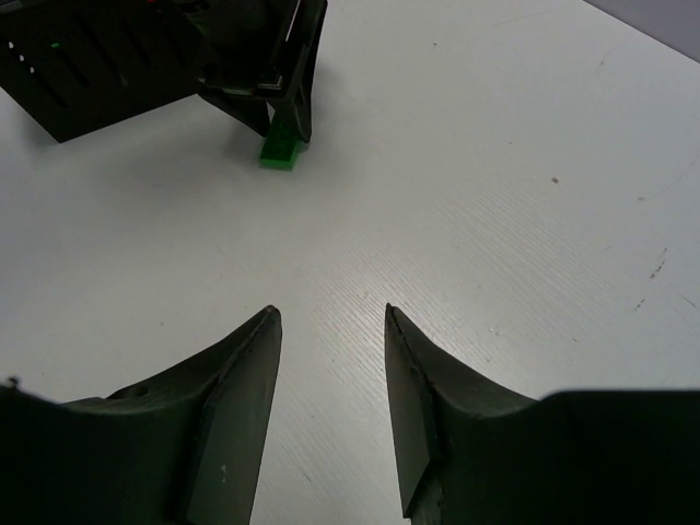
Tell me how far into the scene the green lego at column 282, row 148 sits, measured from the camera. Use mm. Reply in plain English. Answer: The green lego at column 282, row 148 lies at roughly 416 mm from the camera.
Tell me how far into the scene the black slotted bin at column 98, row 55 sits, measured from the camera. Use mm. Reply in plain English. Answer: The black slotted bin at column 98, row 55 lies at roughly 391 mm from the camera.
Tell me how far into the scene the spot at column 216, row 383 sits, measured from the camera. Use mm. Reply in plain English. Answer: The spot at column 216, row 383 lies at roughly 82 mm from the camera.
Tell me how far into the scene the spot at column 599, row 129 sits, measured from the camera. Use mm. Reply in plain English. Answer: The spot at column 599, row 129 lies at roughly 407 mm from the camera.
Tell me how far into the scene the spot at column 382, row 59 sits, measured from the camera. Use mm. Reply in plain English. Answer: The spot at column 382, row 59 lies at roughly 466 mm from the camera.
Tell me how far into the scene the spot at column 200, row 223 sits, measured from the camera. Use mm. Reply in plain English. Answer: The spot at column 200, row 223 lies at roughly 396 mm from the camera.
